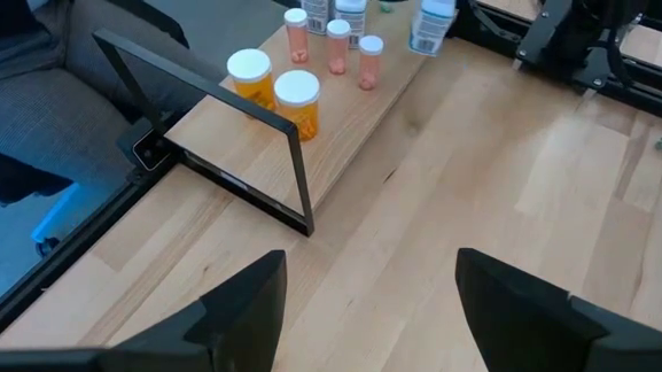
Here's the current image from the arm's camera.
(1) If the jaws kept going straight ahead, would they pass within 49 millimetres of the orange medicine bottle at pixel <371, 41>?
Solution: No
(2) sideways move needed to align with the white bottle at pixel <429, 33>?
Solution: 88 millimetres right
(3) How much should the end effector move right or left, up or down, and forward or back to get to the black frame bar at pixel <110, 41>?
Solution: 200 millimetres left; 74 millimetres up; 228 millimetres forward
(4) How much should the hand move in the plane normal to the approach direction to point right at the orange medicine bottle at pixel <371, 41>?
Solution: 19 millimetres right; 80 millimetres up
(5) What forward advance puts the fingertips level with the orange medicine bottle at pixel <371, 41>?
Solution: ~361 millimetres
